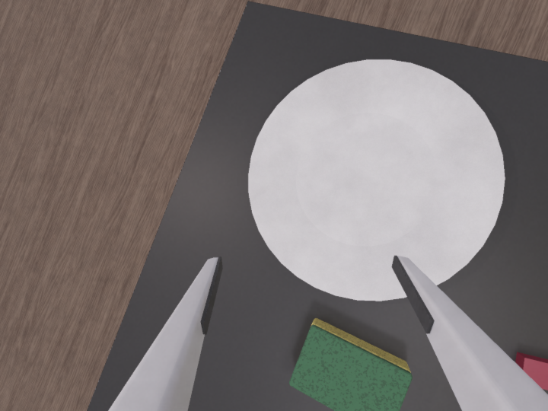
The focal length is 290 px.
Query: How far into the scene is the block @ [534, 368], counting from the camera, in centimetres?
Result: 24.3
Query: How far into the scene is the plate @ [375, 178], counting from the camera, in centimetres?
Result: 29.6
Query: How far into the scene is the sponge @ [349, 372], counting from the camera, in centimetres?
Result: 26.5
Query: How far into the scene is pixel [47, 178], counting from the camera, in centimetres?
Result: 154.1
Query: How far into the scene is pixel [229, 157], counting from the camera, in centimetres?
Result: 34.4
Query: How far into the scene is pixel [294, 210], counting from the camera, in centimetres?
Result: 31.2
